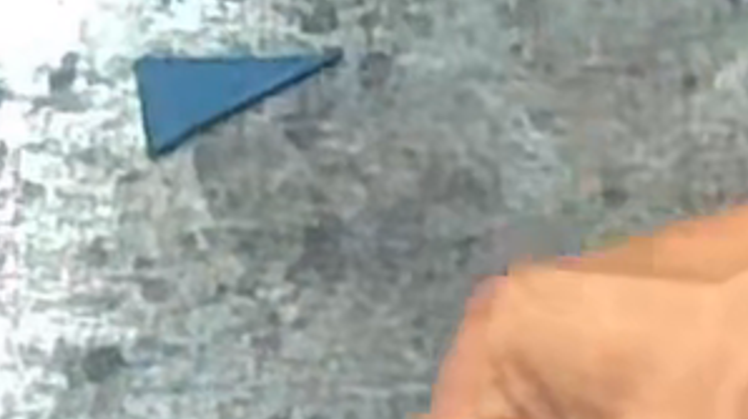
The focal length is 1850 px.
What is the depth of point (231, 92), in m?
0.511
